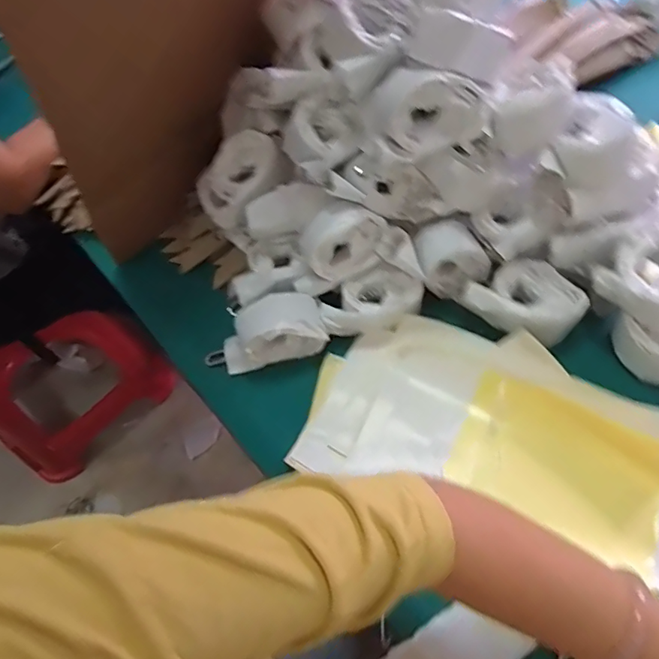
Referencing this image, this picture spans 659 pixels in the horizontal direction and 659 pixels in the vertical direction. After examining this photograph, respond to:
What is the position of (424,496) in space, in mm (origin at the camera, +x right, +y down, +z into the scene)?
(50, 88, 272)

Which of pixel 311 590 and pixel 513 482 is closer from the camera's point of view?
pixel 311 590

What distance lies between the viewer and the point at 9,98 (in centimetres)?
104.6

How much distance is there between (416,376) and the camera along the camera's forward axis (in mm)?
546

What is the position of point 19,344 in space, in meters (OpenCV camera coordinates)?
(-0.638, 0.032, 1.060)

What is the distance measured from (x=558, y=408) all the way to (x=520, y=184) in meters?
0.241

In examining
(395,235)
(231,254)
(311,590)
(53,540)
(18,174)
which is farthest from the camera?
(18,174)

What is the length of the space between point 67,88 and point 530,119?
0.422m

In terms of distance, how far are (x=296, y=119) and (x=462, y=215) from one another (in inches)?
8.20

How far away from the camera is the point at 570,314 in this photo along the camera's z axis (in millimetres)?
530

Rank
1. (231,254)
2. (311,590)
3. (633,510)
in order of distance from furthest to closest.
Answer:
(231,254)
(633,510)
(311,590)

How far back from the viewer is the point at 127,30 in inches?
17.42

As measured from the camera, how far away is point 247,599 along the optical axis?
205 millimetres

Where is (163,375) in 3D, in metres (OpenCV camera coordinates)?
(-0.445, 0.124, 1.382)

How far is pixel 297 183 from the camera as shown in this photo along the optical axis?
56.3 centimetres

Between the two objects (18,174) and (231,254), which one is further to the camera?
(18,174)

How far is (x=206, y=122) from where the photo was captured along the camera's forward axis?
641mm

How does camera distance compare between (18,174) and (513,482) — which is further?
(18,174)

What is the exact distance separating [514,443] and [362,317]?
20.1cm

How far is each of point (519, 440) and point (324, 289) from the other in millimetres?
257

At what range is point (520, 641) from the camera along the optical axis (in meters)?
0.403

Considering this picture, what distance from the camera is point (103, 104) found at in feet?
1.615

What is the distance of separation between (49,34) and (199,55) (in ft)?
0.602
